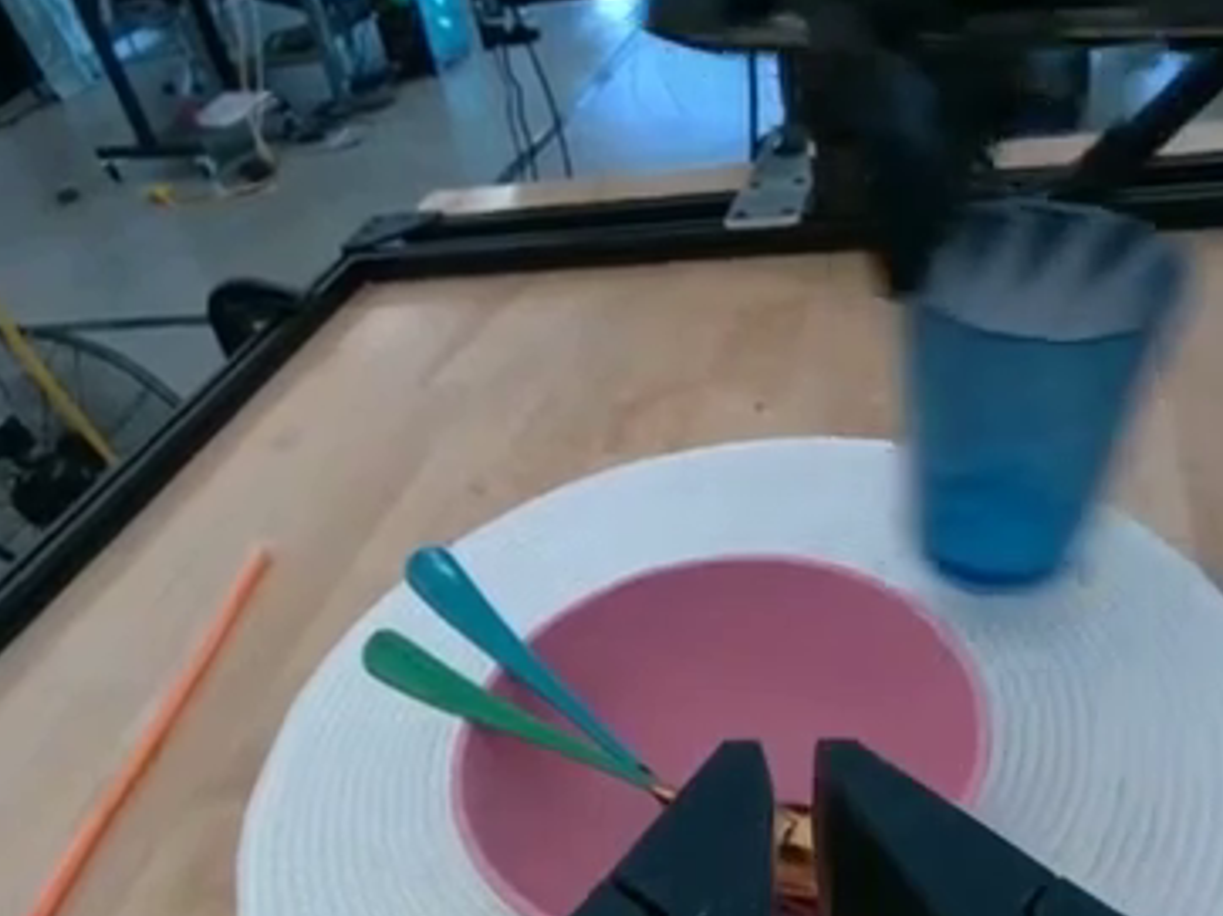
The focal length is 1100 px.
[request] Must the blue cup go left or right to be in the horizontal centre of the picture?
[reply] Left.
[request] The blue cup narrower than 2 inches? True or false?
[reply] False.
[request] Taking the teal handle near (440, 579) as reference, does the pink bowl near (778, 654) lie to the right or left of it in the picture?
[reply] Right.
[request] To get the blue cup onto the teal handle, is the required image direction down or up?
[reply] Down.
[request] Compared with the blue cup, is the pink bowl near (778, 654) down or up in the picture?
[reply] Down.
